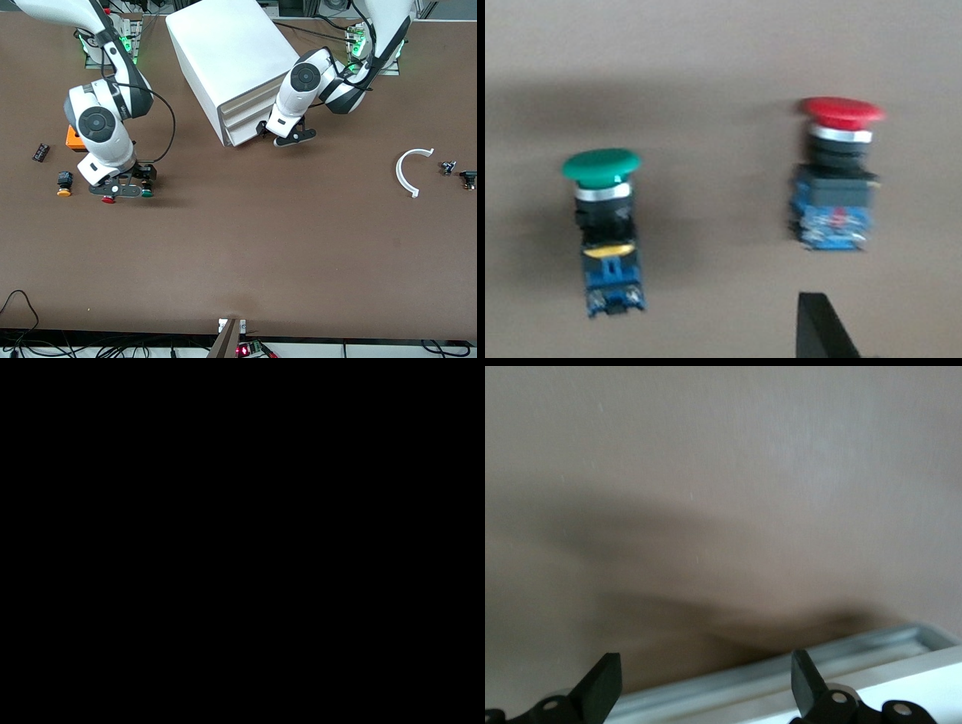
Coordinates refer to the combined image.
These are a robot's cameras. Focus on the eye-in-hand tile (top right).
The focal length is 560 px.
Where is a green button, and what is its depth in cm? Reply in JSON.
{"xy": [603, 226], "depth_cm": 27.7}
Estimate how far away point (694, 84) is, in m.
0.299
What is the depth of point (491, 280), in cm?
30.1
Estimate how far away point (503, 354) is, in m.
0.307
